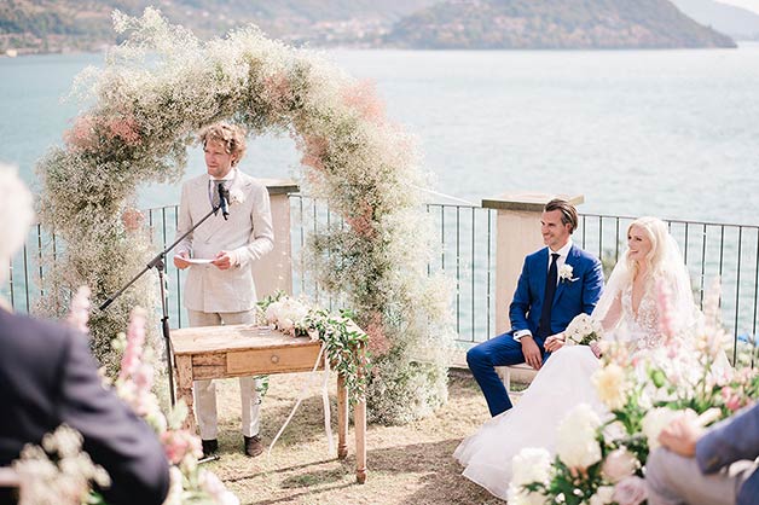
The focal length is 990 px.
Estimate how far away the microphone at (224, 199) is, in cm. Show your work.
Edge pixels: (222, 182), (226, 220)
Actual size across the line of sight ≈ 20.0 cm
Apparent size = √((226 - 222)² + (220 - 182)²) = 38 px
Distance from the camera = focal length × actual size / apparent size = 990 × 20.0 / 38 = 521.1 cm
